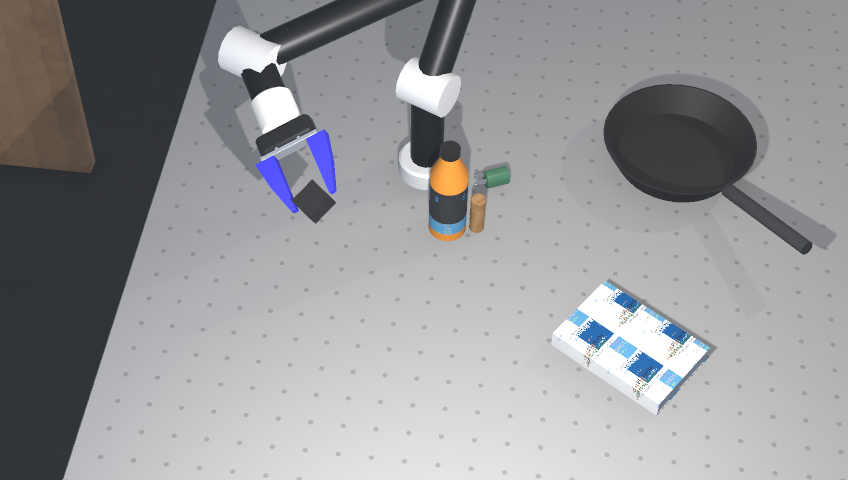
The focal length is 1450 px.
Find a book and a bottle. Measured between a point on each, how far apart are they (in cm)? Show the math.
Book: at (630, 347), depth ≈ 202.7 cm
Bottle: at (448, 194), depth ≈ 210.2 cm
Difference across the image ≈ 33.4 cm
Depth difference = 210.2 - 202.7 = 7.5 cm
Total distance = √(difference across the image² + depth difference²) = √(33.4² + 7.5²) = 34.2 cm
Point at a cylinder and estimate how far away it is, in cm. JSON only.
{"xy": [477, 213], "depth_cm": 215.8}
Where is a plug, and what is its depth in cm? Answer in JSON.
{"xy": [494, 177], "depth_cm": 223.5}
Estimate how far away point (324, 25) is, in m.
2.026
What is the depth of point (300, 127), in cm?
197.4
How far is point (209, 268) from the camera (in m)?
2.144
